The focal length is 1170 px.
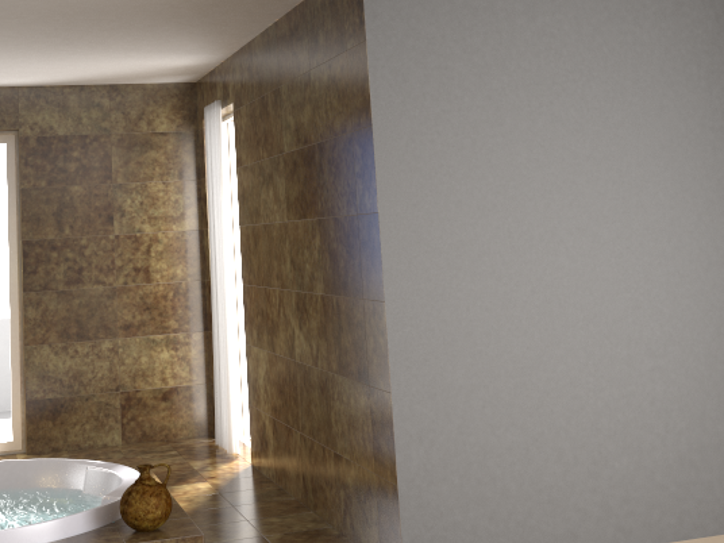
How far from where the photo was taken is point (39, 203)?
8.07 m

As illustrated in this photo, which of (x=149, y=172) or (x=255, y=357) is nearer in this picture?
(x=255, y=357)

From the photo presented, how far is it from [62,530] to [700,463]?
9.01 ft

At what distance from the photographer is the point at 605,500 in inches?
203

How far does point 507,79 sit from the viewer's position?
4.99 m

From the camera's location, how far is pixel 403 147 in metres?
4.85

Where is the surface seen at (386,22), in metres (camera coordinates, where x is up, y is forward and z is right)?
(1.04, 4.81, 0.11)

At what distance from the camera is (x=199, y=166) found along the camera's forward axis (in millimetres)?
8424

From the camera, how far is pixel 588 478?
202 inches

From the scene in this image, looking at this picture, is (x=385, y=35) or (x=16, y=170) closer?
(x=385, y=35)

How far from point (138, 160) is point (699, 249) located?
4.34m

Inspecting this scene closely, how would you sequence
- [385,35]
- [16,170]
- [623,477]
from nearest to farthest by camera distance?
1. [385,35]
2. [623,477]
3. [16,170]

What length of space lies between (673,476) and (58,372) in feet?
14.6

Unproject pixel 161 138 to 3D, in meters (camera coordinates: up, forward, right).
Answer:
(0.95, 8.33, -1.44)

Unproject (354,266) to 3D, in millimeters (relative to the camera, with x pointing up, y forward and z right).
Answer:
(28, 5164, -34)

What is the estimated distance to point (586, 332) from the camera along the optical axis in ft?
16.8

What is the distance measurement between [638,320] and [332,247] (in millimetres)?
1372

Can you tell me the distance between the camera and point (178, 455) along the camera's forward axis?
7.78 m

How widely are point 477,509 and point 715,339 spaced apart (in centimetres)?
130

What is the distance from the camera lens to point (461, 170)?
4.93 m

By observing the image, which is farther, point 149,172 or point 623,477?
point 149,172

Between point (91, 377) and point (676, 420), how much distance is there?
4.36m

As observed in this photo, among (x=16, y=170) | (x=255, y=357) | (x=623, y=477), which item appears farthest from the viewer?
(x=16, y=170)
